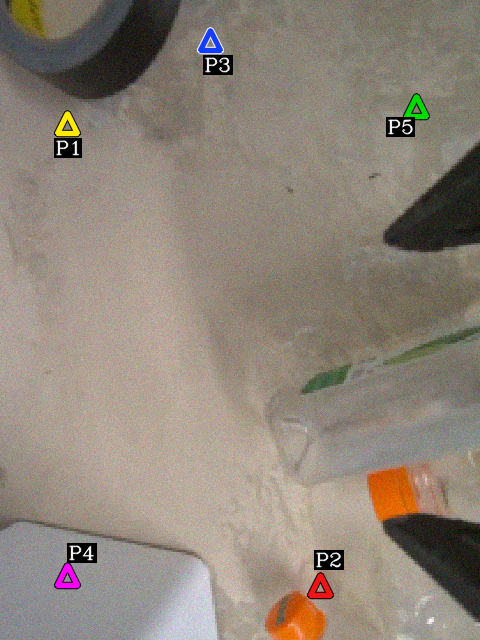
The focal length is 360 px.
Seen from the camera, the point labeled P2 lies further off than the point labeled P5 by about 0.029m.
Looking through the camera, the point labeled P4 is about 0.225m away.
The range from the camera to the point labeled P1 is 0.248m.
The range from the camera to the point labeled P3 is 0.216m.
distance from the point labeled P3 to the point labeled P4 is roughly 0.344m
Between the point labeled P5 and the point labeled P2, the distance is 0.273m.
